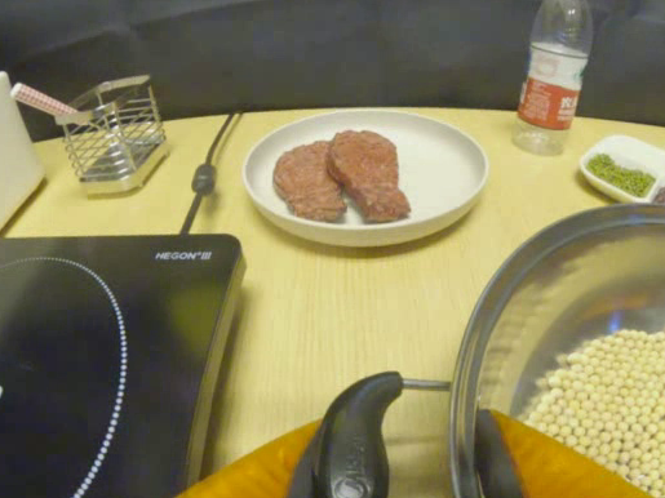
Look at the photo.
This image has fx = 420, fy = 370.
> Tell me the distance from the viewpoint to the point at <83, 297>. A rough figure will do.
Roughly 20 centimeters from the viewpoint.
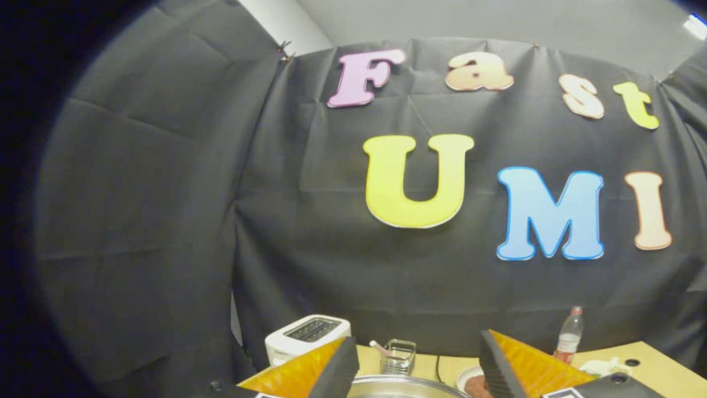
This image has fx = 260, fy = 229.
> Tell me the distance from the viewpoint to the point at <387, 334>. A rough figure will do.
Roughly 70 centimeters from the viewpoint.
